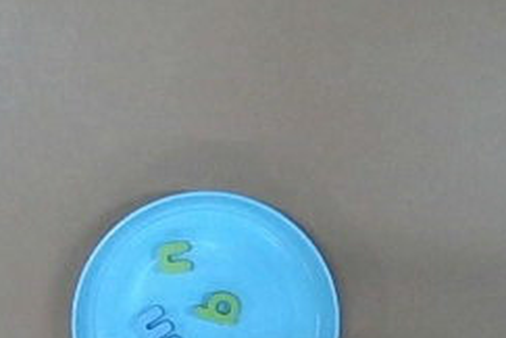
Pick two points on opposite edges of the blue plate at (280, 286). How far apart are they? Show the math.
Real size ≈ 20.2 cm
Edge pixels: (71, 323), (340, 323)
Apparent size = 340 − 71 = 269 px
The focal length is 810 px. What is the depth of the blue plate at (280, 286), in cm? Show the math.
Distance from the camera = focal length × real size / apparent size = 810 × 20.2 / 269 = 60.8 cm
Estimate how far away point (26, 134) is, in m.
0.61
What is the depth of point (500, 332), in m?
0.64
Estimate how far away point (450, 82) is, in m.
0.62
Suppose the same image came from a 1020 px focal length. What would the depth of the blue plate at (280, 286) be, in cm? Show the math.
Distance from the camera = focal length × real size / apparent size = 1020 × 20.2 / 269 = 76.6 cm
